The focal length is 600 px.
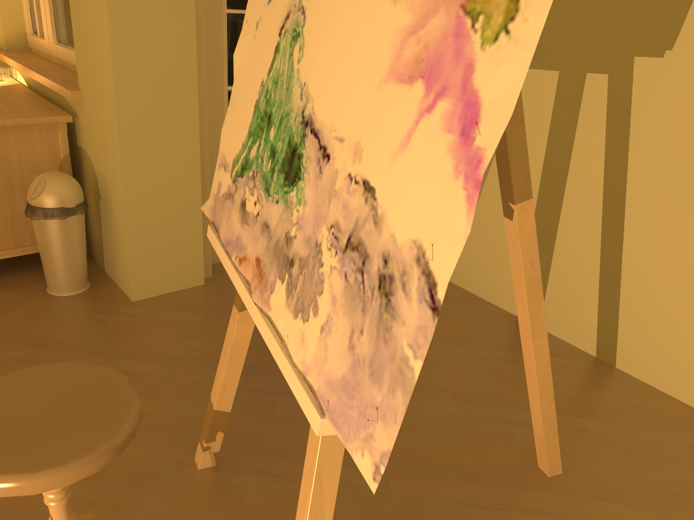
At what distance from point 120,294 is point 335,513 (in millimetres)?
1532

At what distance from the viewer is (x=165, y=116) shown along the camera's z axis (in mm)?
2430

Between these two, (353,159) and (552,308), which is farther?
(552,308)

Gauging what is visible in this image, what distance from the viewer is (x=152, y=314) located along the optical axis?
2.55 m

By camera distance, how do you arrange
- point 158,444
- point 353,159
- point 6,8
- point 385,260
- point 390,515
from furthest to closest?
point 6,8 → point 158,444 → point 390,515 → point 353,159 → point 385,260

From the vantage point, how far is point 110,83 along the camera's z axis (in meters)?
2.28

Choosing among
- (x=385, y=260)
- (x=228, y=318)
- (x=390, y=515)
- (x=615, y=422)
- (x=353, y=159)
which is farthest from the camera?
(x=228, y=318)

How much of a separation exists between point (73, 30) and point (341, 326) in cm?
227

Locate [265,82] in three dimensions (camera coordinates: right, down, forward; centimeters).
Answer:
(-17, -38, 128)

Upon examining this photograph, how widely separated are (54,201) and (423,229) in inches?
85.9

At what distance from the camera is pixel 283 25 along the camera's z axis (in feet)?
3.98

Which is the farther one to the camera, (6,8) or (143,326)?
(6,8)

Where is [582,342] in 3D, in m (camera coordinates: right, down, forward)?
(0.98, 0.34, 2.51)

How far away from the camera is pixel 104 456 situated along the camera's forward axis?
41.0 inches

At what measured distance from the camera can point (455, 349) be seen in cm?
245

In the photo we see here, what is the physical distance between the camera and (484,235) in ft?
9.19

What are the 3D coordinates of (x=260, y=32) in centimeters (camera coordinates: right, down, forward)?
(-19, -51, 135)

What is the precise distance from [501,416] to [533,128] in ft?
3.88

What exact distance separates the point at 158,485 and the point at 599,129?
1945 mm

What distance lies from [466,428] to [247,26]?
141 centimetres

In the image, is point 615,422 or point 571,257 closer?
point 615,422

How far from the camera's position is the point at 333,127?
95 centimetres

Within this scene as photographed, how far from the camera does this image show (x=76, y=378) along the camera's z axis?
4.03 ft
